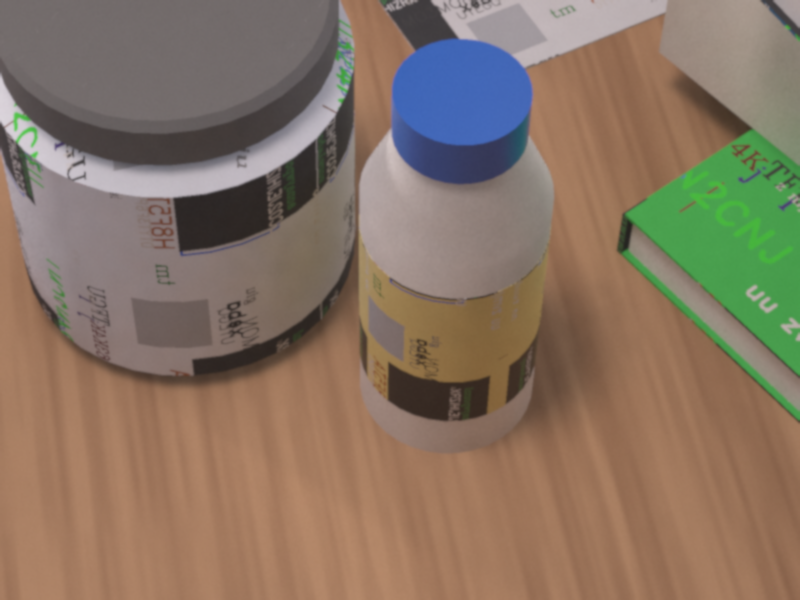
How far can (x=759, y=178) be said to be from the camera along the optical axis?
56.3cm

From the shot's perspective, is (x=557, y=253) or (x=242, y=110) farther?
(x=557, y=253)

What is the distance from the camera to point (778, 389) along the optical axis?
1.781ft

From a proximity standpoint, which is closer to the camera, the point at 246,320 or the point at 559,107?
the point at 246,320

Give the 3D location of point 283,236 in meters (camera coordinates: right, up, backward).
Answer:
(-0.028, 0.015, -0.507)

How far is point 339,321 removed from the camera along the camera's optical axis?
0.56m

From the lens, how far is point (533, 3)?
2.038ft

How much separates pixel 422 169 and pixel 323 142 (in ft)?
0.15

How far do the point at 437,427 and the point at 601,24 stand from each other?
0.15 metres

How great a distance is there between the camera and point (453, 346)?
0.49m

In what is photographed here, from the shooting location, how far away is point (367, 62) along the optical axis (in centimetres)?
60.8

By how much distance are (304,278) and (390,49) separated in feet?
0.36

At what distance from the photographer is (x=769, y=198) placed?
0.56 m

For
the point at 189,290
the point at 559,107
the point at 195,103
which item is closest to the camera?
the point at 195,103

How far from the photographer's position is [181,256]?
0.50 metres

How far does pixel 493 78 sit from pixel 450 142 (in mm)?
20

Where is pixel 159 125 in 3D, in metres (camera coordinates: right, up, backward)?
(-0.052, 0.038, -0.467)
